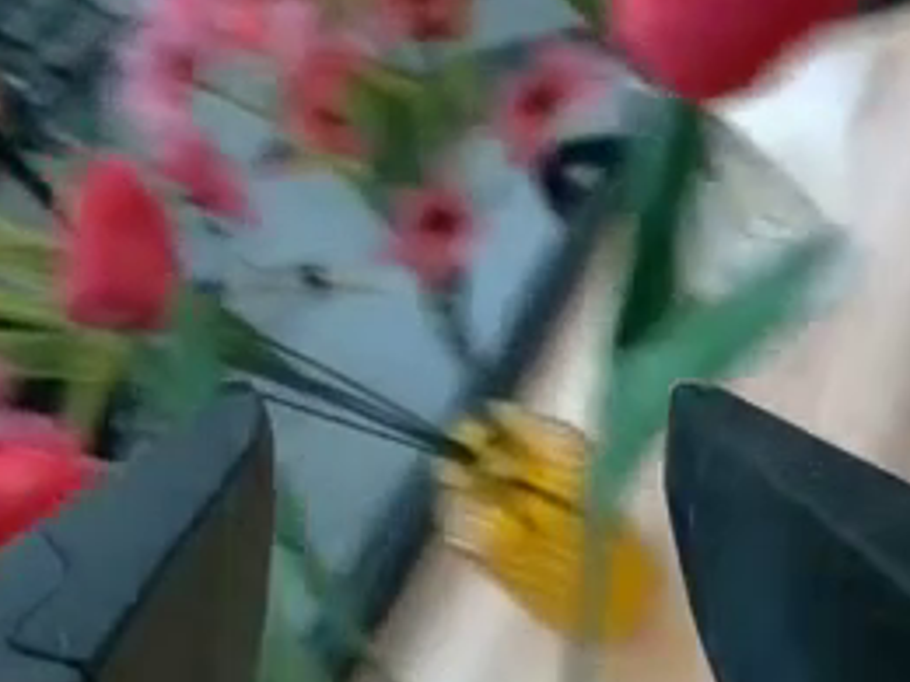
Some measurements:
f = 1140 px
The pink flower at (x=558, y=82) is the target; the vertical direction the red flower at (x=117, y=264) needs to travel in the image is up.
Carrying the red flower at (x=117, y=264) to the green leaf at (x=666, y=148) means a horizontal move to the right in the frame.
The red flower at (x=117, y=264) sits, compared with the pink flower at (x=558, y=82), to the left in the photo.
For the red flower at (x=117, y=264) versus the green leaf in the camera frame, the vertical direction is down.
